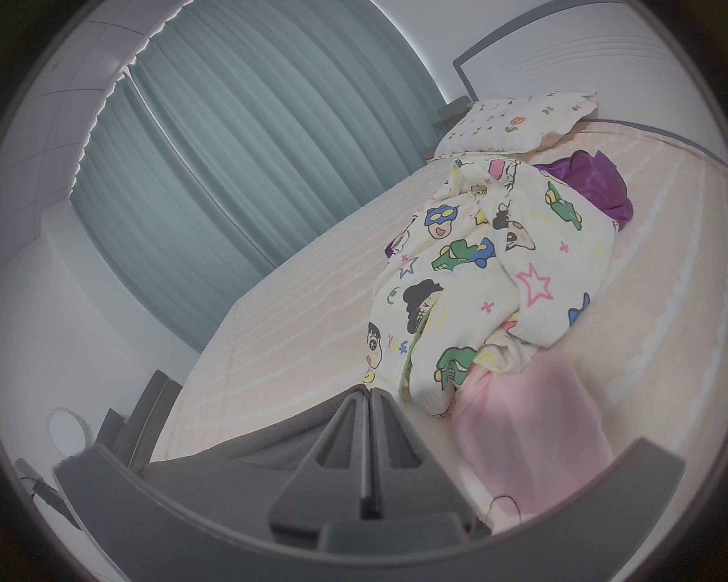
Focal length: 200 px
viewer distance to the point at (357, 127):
1026 millimetres.
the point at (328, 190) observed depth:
1197 millimetres.
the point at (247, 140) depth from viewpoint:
946 millimetres.
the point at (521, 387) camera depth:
91 millimetres.
